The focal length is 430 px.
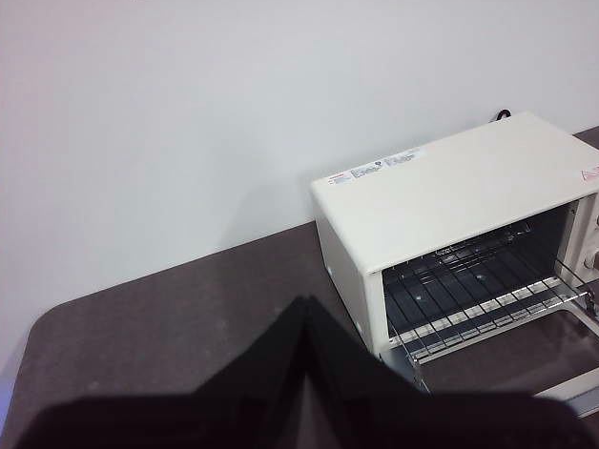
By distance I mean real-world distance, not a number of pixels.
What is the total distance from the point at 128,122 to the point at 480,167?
1.756ft

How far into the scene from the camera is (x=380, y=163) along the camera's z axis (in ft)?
2.087

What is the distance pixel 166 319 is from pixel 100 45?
449 millimetres

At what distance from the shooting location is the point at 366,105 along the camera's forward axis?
0.791m

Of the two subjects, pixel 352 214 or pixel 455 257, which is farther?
pixel 455 257

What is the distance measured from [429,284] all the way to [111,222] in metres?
0.560

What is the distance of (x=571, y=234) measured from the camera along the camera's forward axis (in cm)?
56.1

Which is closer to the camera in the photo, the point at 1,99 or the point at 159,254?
the point at 1,99

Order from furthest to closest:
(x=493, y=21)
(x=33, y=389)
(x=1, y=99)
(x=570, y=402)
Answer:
(x=493, y=21) > (x=33, y=389) > (x=1, y=99) > (x=570, y=402)

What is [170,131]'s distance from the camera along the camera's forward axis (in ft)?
2.369

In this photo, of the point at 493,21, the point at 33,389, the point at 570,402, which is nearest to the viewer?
the point at 570,402

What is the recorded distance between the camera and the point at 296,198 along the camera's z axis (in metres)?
0.867

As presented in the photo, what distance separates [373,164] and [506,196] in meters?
0.189

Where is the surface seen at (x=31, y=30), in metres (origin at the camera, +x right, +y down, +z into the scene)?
(-0.366, -0.265, 0.597)

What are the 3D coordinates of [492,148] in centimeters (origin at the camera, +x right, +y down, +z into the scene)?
(27.3, -10.8, 61.1)

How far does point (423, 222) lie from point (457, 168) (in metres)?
0.123

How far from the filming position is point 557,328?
60.5cm

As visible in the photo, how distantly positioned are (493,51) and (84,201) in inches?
30.72

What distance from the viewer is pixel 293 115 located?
2.506ft

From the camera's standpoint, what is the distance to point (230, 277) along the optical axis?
2.684ft

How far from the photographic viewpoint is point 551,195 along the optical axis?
1.672 ft

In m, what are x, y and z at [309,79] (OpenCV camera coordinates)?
(0.017, -0.246, 0.736)

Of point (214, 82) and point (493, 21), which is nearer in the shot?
point (214, 82)
